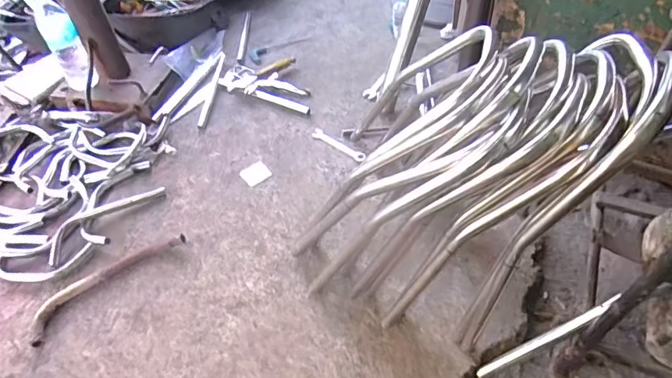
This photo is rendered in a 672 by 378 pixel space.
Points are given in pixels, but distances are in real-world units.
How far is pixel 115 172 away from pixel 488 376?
0.957 metres

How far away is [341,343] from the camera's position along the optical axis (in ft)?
2.765

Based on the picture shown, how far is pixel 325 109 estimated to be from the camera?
1.271 m

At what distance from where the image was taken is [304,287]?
0.926 meters

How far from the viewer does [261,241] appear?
40.01 inches

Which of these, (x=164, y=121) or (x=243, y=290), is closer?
(x=243, y=290)

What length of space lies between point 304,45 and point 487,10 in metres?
0.639

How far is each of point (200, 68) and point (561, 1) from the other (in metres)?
0.987

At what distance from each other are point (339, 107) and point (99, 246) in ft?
2.177

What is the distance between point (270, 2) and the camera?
176.6 centimetres

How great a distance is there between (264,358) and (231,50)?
1011 millimetres

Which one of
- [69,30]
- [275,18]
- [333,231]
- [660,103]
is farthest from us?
[275,18]

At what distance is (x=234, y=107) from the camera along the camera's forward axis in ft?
4.333

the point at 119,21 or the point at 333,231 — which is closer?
the point at 333,231

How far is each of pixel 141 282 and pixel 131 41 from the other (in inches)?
31.88

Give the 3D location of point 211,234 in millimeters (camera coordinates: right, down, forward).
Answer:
(-267, 98, 1032)

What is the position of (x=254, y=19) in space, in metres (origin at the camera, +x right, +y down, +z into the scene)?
(-0.284, -0.594, 1.678)

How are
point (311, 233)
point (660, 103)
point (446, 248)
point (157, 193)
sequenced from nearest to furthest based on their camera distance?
point (660, 103), point (446, 248), point (311, 233), point (157, 193)

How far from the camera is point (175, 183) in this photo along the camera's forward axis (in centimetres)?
115.9

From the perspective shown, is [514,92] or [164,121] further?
[164,121]

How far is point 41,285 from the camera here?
0.986 meters

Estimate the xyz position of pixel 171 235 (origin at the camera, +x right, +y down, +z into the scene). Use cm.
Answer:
(-35.8, 10.1, 104.3)

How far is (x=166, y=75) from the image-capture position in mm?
1387
